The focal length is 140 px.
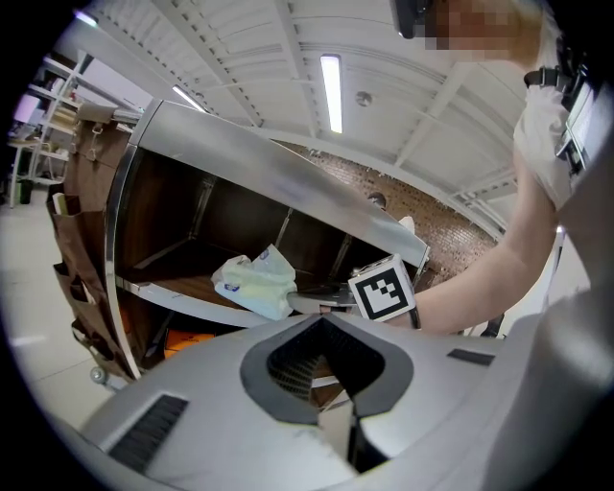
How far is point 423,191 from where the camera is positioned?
2.090 meters

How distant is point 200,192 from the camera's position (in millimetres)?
455

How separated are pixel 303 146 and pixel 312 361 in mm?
3056

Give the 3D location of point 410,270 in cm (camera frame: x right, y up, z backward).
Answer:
(31.8, -8.6, -41.5)

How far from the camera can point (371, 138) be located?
6.625ft

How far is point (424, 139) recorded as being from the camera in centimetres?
144.7

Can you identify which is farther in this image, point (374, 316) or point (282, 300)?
point (282, 300)

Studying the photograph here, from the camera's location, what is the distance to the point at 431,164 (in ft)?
5.929

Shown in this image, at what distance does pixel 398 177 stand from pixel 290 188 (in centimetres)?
270.6

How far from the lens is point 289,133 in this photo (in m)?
2.465

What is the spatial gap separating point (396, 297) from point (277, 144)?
0.257 m

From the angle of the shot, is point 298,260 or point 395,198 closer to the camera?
point 298,260

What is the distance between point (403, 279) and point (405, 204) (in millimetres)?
2582

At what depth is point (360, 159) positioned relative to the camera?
89.46 inches

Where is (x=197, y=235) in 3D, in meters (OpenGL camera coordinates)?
(-0.465, 0.037, -0.495)

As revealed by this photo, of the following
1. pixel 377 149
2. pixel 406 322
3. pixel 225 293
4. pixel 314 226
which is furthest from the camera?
pixel 377 149

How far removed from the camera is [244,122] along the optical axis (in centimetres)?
252.8
